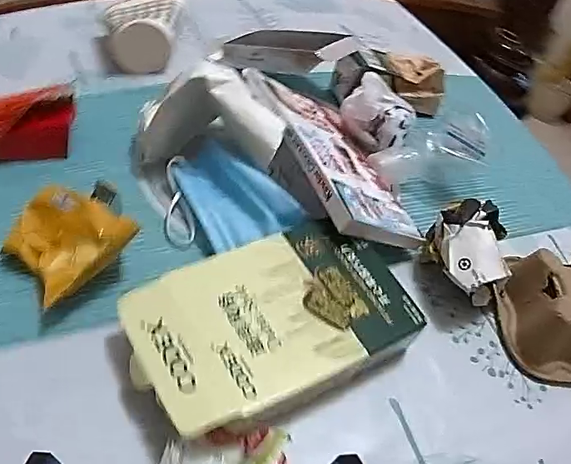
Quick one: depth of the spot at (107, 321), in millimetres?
269 mm

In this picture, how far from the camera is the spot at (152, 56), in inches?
16.7 in

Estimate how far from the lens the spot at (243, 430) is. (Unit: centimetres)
22.8 cm

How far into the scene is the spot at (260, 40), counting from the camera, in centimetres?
44.9 cm

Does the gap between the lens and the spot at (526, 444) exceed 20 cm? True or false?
true

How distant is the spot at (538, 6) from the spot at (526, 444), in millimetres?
2075 mm

